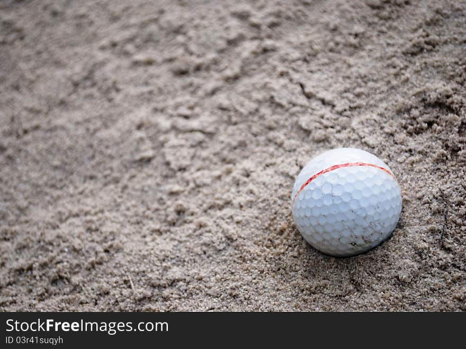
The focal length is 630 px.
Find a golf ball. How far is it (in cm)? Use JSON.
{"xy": [346, 202], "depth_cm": 24.4}
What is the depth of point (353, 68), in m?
0.30
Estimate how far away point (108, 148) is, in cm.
31.5
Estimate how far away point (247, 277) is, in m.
0.26
